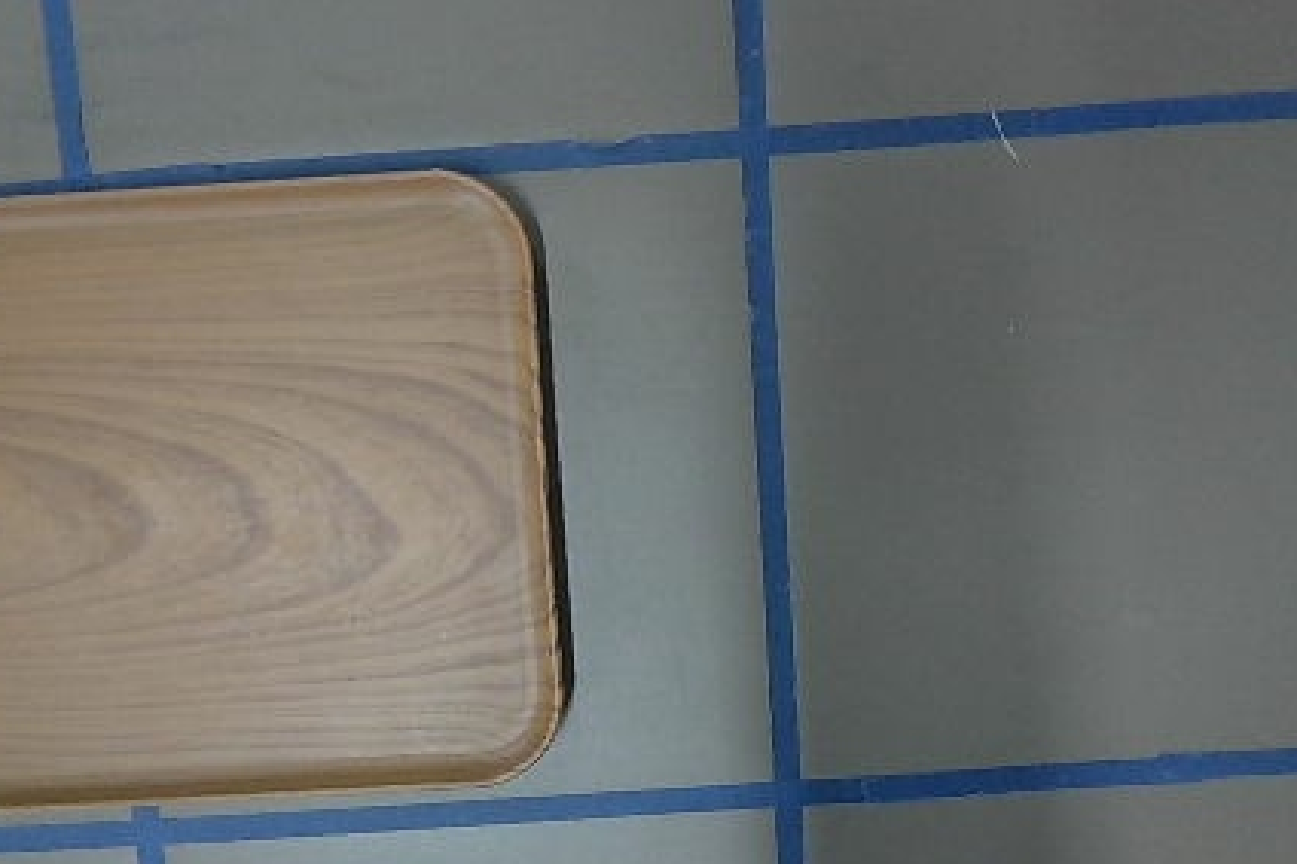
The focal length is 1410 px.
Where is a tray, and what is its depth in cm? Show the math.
Position in the image: (148, 493)
Endpoints: (101, 196), (138, 797)
Apparent size = √((138 - 101)² + (797 - 196)²) = 602 px
Real size ≈ 22.2 cm
Distance = focal length · real size / apparent size = 1410 · 22.2 / 602 = 52.0 cm
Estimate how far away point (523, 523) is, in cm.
51.8
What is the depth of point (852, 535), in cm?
51.9
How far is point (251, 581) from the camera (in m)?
0.523
